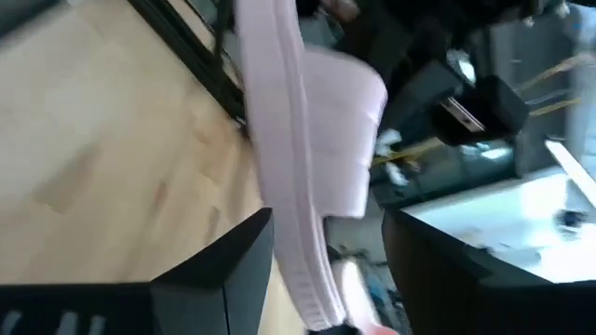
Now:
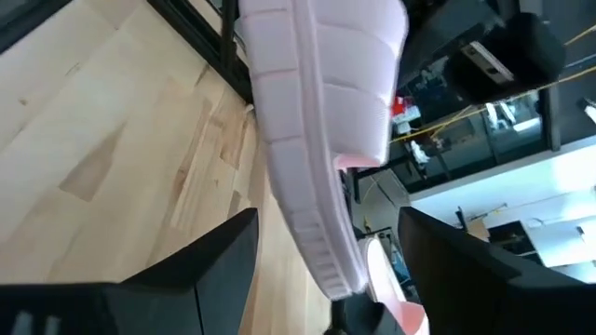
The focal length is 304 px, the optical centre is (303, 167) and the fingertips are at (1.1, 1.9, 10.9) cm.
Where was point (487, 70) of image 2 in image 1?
[462, 120]
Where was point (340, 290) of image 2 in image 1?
[321, 325]
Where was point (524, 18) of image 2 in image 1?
[491, 81]
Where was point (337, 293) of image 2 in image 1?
[319, 327]
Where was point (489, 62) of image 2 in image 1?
[463, 114]
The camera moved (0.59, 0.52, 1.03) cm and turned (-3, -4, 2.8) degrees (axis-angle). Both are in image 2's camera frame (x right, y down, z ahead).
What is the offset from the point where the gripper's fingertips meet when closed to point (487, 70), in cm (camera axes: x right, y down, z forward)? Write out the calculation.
Match in image 1: (462, 120)
Lens distortion: small, but the parallax is too slight for a reliable depth
Estimated depth ~ 18.8 cm
Right of the camera ~ 11.5 cm
Down from the camera ~ -6.1 cm
From the fingertips = (right, down, depth) - fingertips = (11.5, -6.1, 18.8) - (1.1, 1.9, 10.9) = (10.4, -8.0, 7.9) cm
Between the fingers? no
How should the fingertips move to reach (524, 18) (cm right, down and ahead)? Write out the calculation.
Match in image 1: (491, 81)
Lens distortion: too large to triangulate
Estimated depth ~ 16.9 cm
Right of the camera ~ 12.5 cm
Down from the camera ~ -8.5 cm
From the fingertips = (right, down, depth) - fingertips = (12.5, -8.5, 16.9) - (1.1, 1.9, 10.9) = (11.4, -10.4, 6.0) cm
Between the fingers? no
